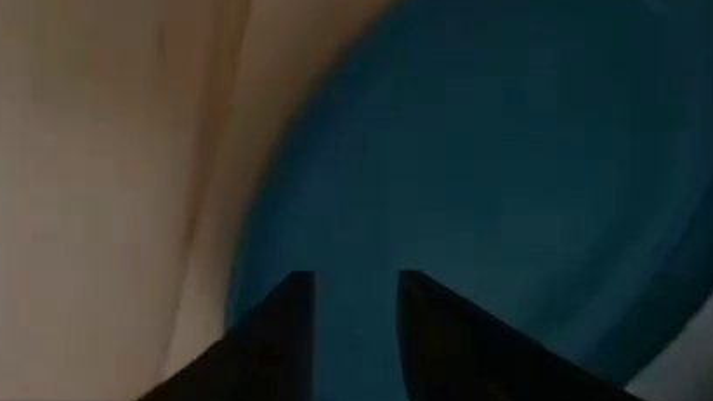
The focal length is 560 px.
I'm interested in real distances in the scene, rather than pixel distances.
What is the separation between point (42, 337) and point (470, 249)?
135 millimetres

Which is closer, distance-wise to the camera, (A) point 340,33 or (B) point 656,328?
(A) point 340,33

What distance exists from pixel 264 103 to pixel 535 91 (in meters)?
0.084

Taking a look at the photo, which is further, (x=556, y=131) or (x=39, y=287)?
(x=556, y=131)

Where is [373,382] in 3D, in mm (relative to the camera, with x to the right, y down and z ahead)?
(6, 65, 201)

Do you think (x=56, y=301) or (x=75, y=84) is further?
(x=56, y=301)

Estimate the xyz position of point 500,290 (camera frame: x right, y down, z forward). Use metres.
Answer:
(0.053, 0.033, 0.212)

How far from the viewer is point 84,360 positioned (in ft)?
0.509

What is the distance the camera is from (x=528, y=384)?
0.065 m

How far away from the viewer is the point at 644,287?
9.28 inches

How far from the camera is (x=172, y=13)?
0.123m

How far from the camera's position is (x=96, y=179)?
5.20 inches

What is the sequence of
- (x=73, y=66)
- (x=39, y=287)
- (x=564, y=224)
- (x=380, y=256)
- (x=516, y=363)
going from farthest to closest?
(x=564, y=224)
(x=380, y=256)
(x=39, y=287)
(x=73, y=66)
(x=516, y=363)

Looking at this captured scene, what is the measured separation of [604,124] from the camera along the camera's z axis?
0.196 m

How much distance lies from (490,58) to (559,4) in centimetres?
2.5

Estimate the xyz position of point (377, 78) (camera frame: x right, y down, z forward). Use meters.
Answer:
(0.005, -0.032, 0.149)

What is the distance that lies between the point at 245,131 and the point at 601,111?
4.70 inches

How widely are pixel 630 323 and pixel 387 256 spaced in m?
0.122

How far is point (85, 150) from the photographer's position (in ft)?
0.418

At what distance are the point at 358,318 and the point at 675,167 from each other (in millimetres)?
132

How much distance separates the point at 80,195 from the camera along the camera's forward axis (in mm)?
132

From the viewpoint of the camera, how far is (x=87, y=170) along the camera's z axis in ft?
0.427

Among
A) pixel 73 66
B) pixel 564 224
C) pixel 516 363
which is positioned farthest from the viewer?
pixel 564 224
